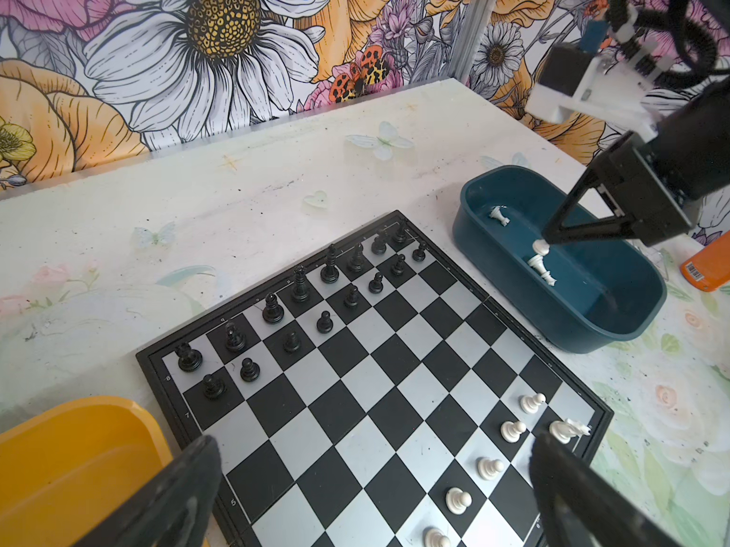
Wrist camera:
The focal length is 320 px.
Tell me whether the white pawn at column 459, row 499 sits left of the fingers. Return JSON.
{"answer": false}
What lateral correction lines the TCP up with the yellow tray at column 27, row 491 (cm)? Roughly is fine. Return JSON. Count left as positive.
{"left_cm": 23}
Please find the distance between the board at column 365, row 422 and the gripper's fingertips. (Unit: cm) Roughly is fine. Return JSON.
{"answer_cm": 19}
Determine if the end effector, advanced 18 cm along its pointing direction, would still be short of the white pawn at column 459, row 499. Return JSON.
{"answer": false}
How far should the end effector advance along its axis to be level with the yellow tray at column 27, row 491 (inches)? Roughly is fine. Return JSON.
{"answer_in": 3}
